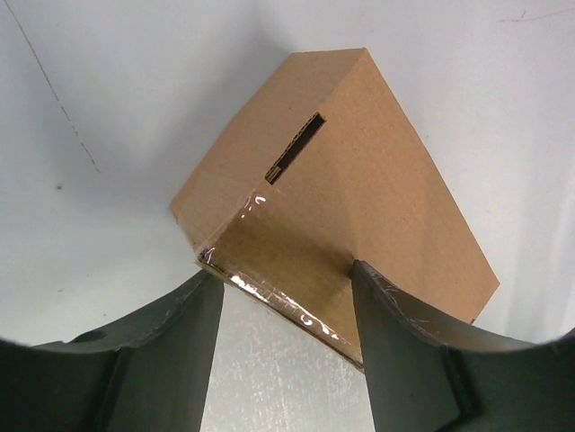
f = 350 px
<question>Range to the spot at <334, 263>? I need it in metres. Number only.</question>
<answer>0.141</answer>
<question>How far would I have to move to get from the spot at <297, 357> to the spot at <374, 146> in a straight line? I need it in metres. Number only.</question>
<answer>0.148</answer>
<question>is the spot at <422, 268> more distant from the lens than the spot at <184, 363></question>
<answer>yes</answer>
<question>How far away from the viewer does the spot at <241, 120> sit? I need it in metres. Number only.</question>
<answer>0.149</answer>
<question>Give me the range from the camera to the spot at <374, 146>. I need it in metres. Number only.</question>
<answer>0.137</answer>
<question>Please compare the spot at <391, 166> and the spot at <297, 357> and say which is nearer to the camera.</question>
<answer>spot at <391, 166></answer>
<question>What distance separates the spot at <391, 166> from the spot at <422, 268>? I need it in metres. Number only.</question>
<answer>0.060</answer>
